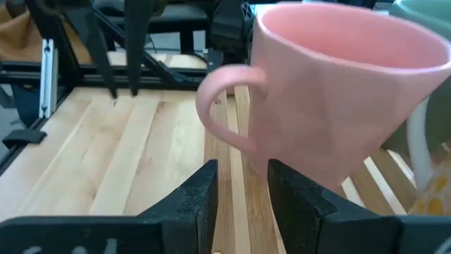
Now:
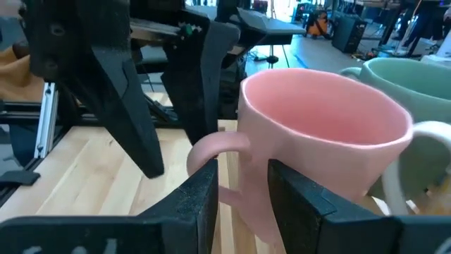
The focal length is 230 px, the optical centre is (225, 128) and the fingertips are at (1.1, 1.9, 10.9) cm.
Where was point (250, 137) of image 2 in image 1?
[266, 69]
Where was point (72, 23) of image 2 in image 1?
out of view
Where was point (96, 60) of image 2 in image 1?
out of view
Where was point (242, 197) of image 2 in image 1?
[253, 143]
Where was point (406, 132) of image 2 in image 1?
[447, 61]
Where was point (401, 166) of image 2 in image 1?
[429, 115]
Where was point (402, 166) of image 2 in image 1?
[429, 115]
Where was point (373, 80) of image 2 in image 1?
[407, 16]
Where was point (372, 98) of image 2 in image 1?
[406, 31]
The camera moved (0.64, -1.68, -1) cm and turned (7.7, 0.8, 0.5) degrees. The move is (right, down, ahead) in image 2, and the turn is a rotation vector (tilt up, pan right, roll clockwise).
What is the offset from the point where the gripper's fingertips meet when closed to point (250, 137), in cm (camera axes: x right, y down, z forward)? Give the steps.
In image 1: (266, 69)
Lens distortion: small
Without the rotation = (266, 69) rotated by (-7.7, -0.8, -0.5) degrees = (261, 101)
Shift in y = 101 − 137 = -36 px
Pixels from centre = 101 − 128 = -27 px
Depth = (focal length × move down − pixels from centre × move ahead) ÷ shift = (230 × (-1.68) − (-27) × (-1)) ÷ (-36) = (-386.4 − 27) ÷ (-36) = -413.4 ÷ (-36) = 11.5 cm
Right of the camera = (x − centre x) × depth ÷ focal length = (250 − 225) × 11.5 ÷ 230 = 1.2 cm
Down from the camera = (y − centre y) × depth ÷ focal length = (137 − 128) × 11.5 ÷ 230 = 0.5 cm
From the fingertips = (right, down, depth) − fingertips = (1.2, 0.5, 11.5) − (1.1, 1.9, 10.9) = (0.1, -1.4, 0.6) cm
Would closing now pinch that exact spot? maybe
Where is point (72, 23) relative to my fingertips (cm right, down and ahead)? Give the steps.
In image 1: out of view, so can't triangulate
Depth ≈ 9.3 cm
Right of the camera = (x − centre x) × depth ÷ focal length = (72 − 225) × 9.3 ÷ 230 = -6.2 cm
Down from the camera = (y − centre y) × depth ÷ focal length = (23 − 128) × 9.3 ÷ 230 = -4.2 cm
From the fingertips = (right, down, depth) − fingertips = (-6.2, -4.2, 9.3) − (1.1, 1.9, 10.9) = (-7.3, -6.1, -1.6) cm
Would closing now pinch that exact spot? no
